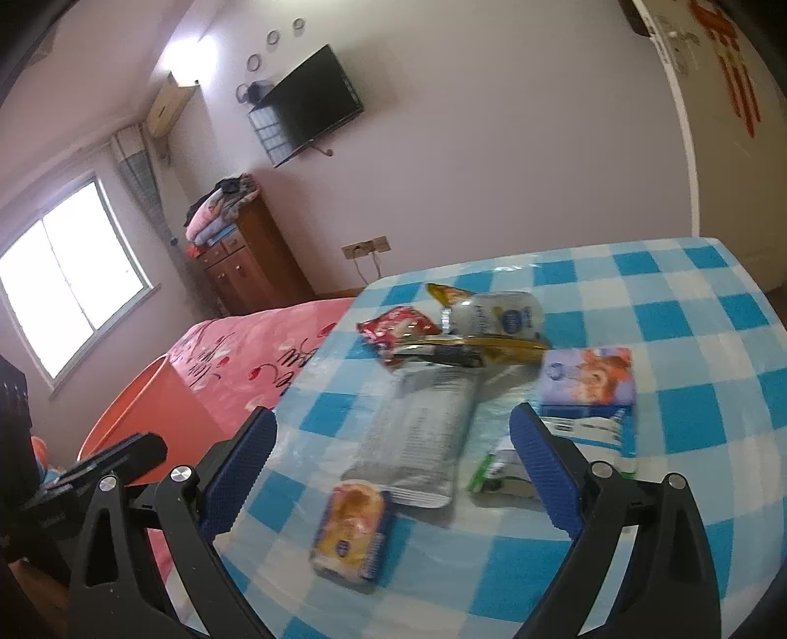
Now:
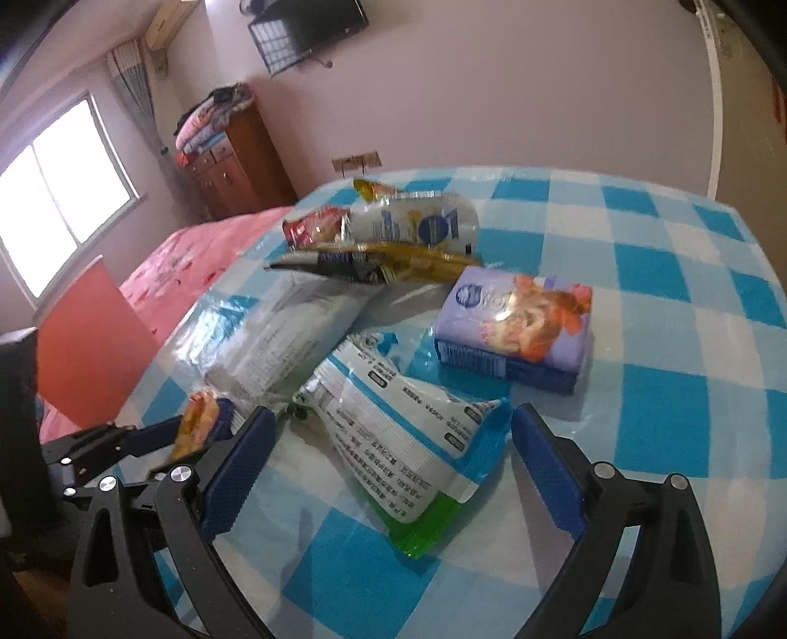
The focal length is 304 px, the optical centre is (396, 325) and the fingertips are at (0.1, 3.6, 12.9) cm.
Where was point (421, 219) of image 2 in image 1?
[502, 314]
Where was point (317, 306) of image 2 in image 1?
[447, 390]
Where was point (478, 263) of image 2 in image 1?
[548, 345]
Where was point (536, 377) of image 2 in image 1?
[608, 413]
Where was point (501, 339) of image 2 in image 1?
[585, 395]
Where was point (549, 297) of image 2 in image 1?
[605, 362]
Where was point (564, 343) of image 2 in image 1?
[621, 389]
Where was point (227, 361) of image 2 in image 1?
[376, 454]
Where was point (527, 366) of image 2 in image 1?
[603, 409]
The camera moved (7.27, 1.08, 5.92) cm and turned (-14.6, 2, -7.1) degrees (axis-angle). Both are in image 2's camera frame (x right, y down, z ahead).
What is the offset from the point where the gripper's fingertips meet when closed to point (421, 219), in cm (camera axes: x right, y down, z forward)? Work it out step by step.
Same point in image 1: (502, 314)
Lens distortion: small
Without the rotation = (502, 314) rotated by (14.6, -2, 7.1) degrees = (499, 248)
Shift in x = 499 − 421 = 78 px
Pixels from centre = 499 − 396 = 103 px
Depth = (focal length × move right − pixels from centre × move ahead) / shift = (304 × 7.27 − 103 × 5.92) / 78 = (2210.08 − 609.76) / 78 = 1600.32 / 78 = 20.5 cm
Right of the camera ≈ 1.8 cm
Down from the camera ≈ -7.5 cm
Offset = (right, down, depth) − fingertips = (1.8, -7.5, 20.5) − (0.1, 3.6, 12.9) = (1.7, -11.1, 7.6) cm
Between the fingers? no
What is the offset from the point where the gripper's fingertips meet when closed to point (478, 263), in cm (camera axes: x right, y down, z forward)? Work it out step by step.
Same point in image 1: (548, 345)
Lens distortion: too large to triangulate
Depth by eye ≈ 19.0 cm
Right of the camera ≈ 5.3 cm
Down from the camera ≈ -4.1 cm
Offset = (right, down, depth) − fingertips = (5.3, -4.1, 19.0) − (0.1, 3.6, 12.9) = (5.2, -7.7, 6.1) cm
Between the fingers? no
